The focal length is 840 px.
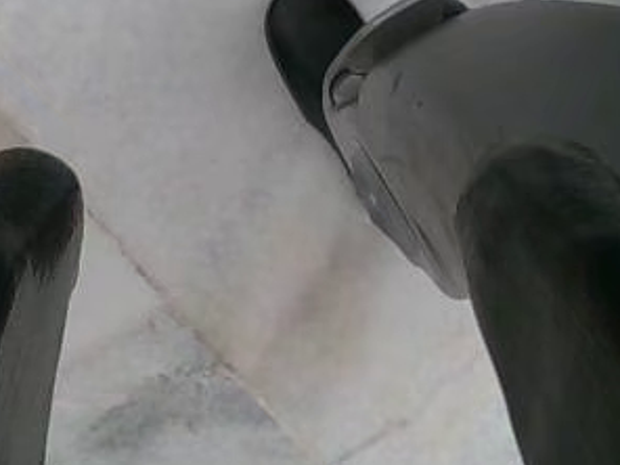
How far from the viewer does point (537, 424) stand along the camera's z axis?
93mm

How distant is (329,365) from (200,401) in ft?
0.335

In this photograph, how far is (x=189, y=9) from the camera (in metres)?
0.570

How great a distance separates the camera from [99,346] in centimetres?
62.2

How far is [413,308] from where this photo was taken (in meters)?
0.638

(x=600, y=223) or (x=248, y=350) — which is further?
(x=248, y=350)

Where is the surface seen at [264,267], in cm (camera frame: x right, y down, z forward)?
(-3.4, 2.5, 62.0)

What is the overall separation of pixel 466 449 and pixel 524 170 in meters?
0.606

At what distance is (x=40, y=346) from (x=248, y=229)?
529 millimetres

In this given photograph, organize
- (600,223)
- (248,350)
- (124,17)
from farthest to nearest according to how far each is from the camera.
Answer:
(248,350) > (124,17) > (600,223)

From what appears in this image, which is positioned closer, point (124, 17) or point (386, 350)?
point (124, 17)

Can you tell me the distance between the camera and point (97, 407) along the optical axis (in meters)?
0.634

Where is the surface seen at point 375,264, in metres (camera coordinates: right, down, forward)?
(0.047, 0.023, 0.627)

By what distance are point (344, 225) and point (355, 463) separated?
0.189 meters

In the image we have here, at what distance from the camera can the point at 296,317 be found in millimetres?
632

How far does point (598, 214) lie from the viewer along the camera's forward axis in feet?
0.279

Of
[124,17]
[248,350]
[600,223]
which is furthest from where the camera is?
[248,350]

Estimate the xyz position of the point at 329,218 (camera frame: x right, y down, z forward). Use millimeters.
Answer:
(13, -11, 616)

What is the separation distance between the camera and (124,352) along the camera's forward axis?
0.626 meters

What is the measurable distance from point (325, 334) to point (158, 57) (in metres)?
0.239

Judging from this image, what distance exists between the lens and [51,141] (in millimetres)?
580

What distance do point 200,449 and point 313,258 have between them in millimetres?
173

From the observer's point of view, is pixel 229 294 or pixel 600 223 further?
pixel 229 294
